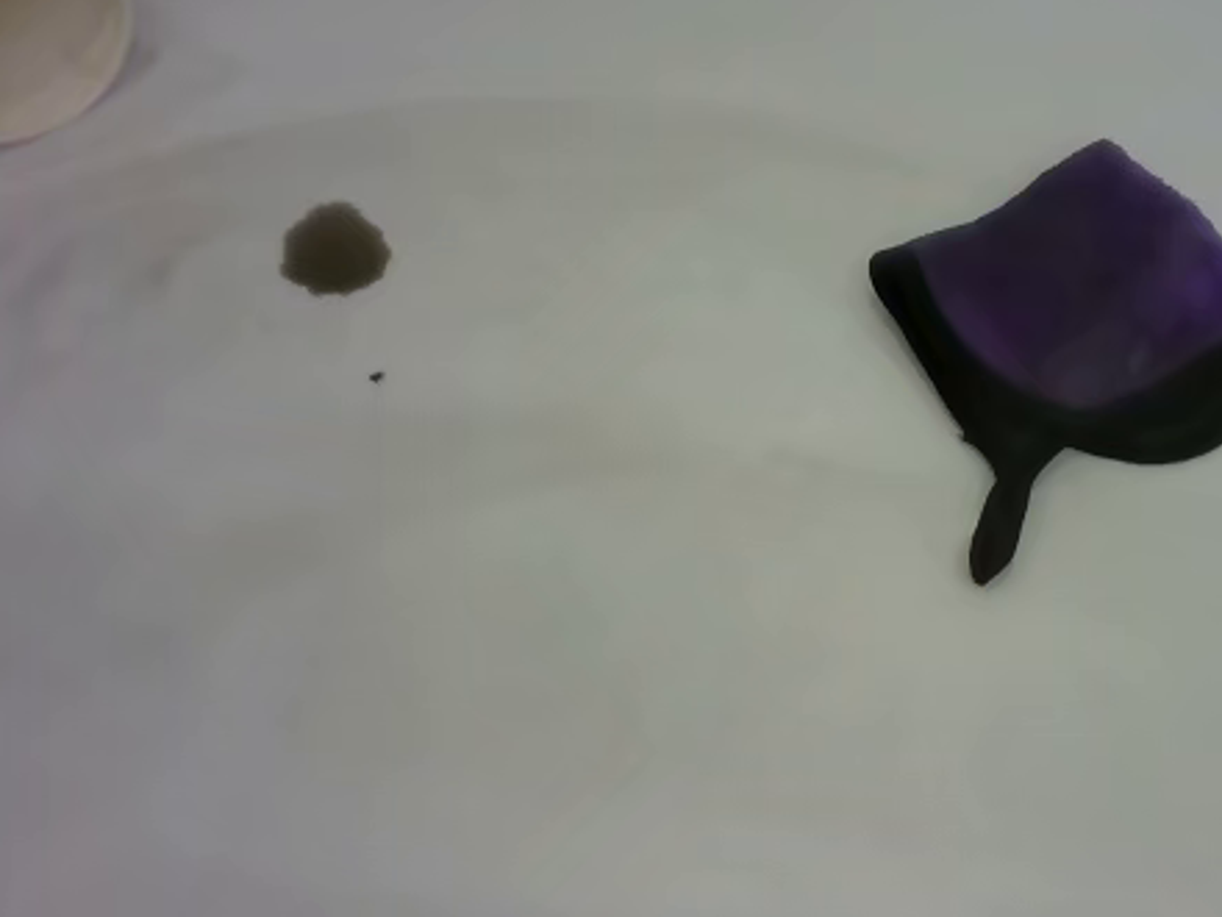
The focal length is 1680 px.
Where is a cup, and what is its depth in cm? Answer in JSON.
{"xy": [56, 4], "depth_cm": 64.0}
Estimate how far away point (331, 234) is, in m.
0.60
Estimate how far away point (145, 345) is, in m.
0.57
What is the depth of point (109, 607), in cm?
52.0
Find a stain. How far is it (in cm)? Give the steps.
Location: (334, 254)
Edges: (305, 287), (365, 218)
Apparent size = sqrt((365 - 305)**2 + (287 - 218)**2) = 91 px
Actual size ~ 3.4 cm
Distance from the camera = focal length * actual size / apparent size = 1680 * 3.4 / 91 = 62.8 cm
